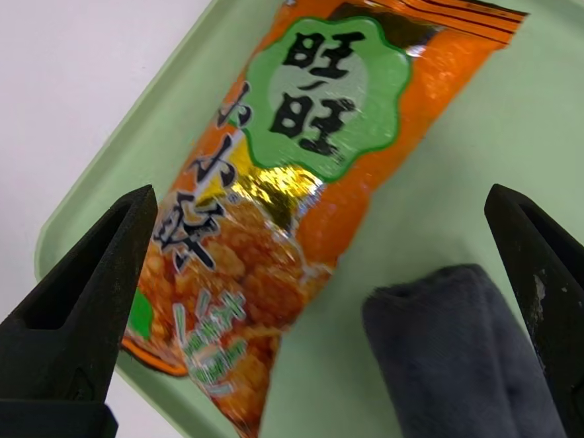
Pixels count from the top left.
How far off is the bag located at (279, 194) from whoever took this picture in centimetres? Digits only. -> 16.3
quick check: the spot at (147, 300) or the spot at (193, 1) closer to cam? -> spot at (147, 300)
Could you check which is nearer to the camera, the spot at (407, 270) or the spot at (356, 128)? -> spot at (356, 128)
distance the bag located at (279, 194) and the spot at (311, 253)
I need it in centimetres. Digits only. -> 2.7
